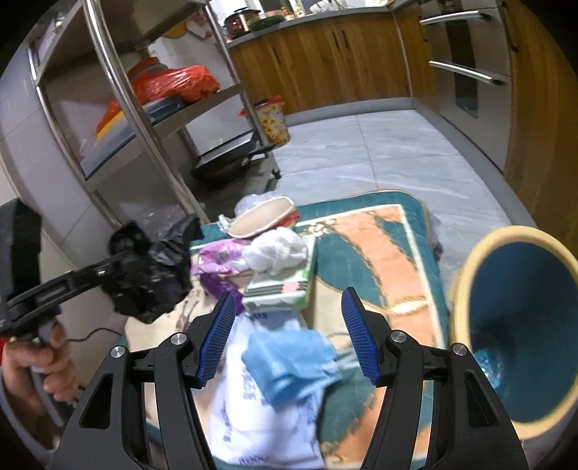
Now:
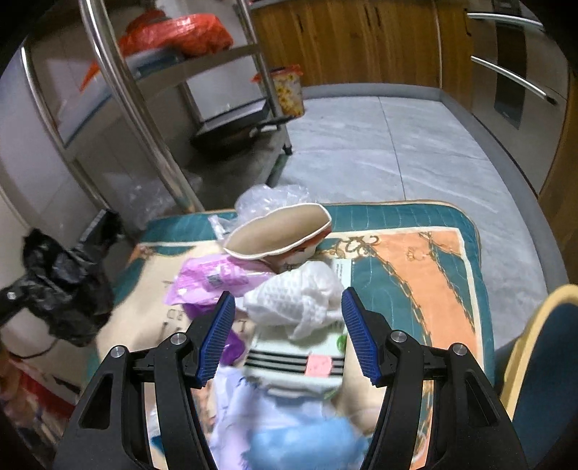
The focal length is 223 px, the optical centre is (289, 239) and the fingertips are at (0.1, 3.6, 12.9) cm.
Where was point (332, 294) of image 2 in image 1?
[293, 242]
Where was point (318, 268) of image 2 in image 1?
[284, 229]
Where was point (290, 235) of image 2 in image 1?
[269, 218]
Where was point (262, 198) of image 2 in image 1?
[251, 201]
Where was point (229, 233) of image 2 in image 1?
[231, 223]
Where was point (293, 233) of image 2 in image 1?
[271, 216]
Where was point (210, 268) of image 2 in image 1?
[220, 247]
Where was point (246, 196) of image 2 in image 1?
[242, 202]
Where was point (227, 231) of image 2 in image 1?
[230, 223]
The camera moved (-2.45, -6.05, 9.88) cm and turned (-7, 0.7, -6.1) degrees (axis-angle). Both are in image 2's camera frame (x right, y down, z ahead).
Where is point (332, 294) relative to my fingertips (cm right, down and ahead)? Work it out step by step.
In image 1: (293, 242)
Lens distortion: small
Corrected for the turn = (293, 242) rotated by (7, -0.7, 6.1) degrees = (291, 215)
Shift in y = 215 - 294 = -79 px
Pixels from centre = 215 - 239 = -24 px
Depth = (focal length · move down - pixels from centre · move ahead) / shift = (223 · (-6.05) - (-24) · 9.88) / (-79) = (-1349.15 - (-237.12)) / (-79) = -1112.03 / (-79) = 14.1 cm
Right of the camera = (x - centre x) · depth / focal length = (332 - 289) · 14.1 / 223 = 2.7 cm
Down from the camera = (y - centre y) · depth / focal length = (294 - 239) · 14.1 / 223 = 3.5 cm
Offset = (right, down, depth) - fingertips = (2.7, 3.5, 14.1) - (0.1, 3.6, 12.9) = (2.6, -0.1, 1.2) cm
If I closed now, would that point be between the fingertips? maybe
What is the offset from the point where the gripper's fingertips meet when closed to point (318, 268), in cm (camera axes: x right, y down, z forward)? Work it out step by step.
In image 1: (284, 229)
Lens distortion: small
Corrected for the turn = (284, 229) rotated by (7, -0.7, 6.1) degrees = (284, 201)
Shift in y = 201 - 268 = -67 px
Pixels from centre = 201 - 239 = -38 px
Depth = (focal length · move down - pixels from centre · move ahead) / shift = (223 · (-6.05) - (-38) · 9.88) / (-67) = (-1349.15 - (-375.44)) / (-67) = -973.71 / (-67) = 14.5 cm
Right of the camera = (x - centre x) · depth / focal length = (318 - 289) · 14.5 / 223 = 1.9 cm
Down from the camera = (y - centre y) · depth / focal length = (268 - 239) · 14.5 / 223 = 1.9 cm
Offset = (right, down, depth) - fingertips = (1.9, 1.9, 14.5) - (0.1, 3.6, 12.9) = (1.8, -1.7, 1.6) cm
If I closed now, would that point be between the fingertips? no
